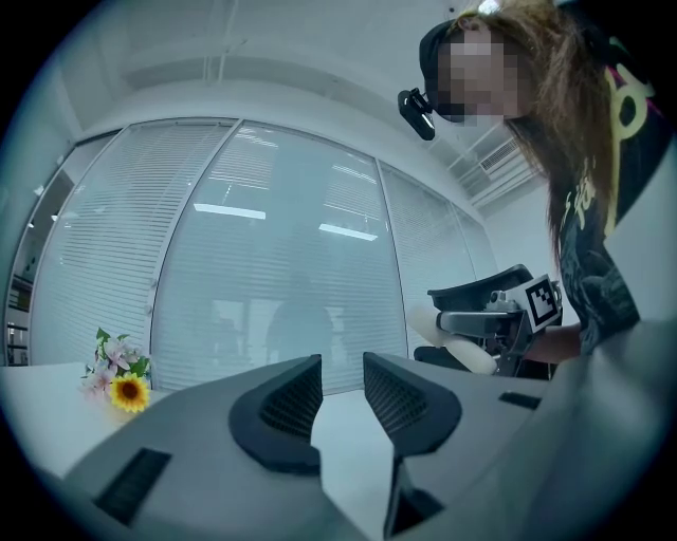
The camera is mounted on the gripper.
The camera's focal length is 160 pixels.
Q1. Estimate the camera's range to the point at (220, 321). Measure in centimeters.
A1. 46.6 cm.

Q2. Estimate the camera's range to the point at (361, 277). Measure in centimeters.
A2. 74.7 cm.

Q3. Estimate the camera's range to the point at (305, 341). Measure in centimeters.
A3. 56.3 cm.

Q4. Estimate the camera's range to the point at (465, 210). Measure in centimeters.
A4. 177.8 cm.

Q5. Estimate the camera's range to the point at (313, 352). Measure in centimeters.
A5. 56.3 cm.

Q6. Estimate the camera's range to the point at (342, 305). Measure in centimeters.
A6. 66.6 cm.

